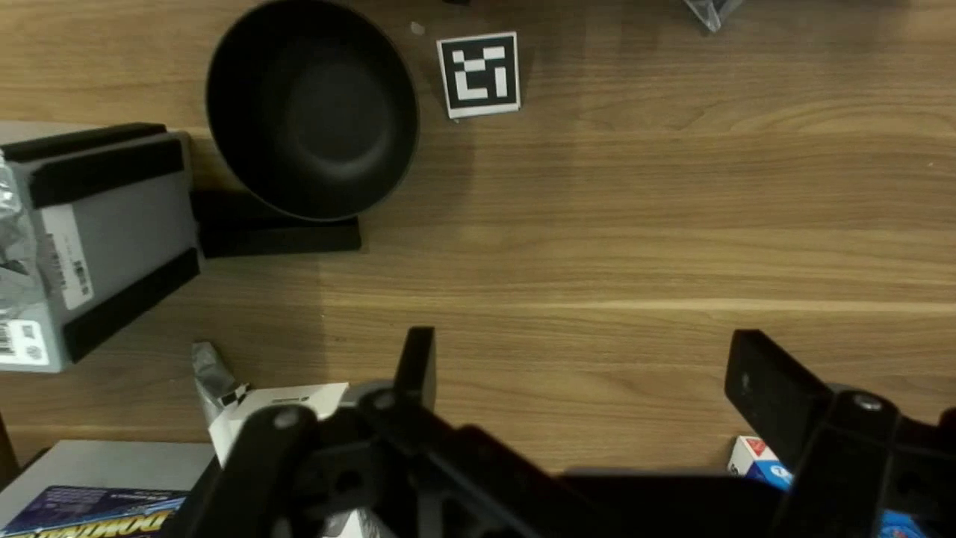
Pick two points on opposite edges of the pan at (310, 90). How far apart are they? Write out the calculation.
Actual size ~ 17.0 cm
Opposite edges: (222, 155), (402, 59)
Size in pixels = sqrt((402 - 222)**2 + (155 - 59)**2) = 204 px
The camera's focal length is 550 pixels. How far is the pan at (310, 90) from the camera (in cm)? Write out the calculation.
Depth = focal length * actual size / size in pixels = 550 * 17.0 / 204 = 45.8 cm
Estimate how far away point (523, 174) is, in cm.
52.4
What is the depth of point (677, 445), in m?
0.62
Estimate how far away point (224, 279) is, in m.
0.57
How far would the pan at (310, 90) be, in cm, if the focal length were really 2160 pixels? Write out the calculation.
Depth = focal length * actual size / size in pixels = 2160 * 17.0 / 204 = 180.0 cm
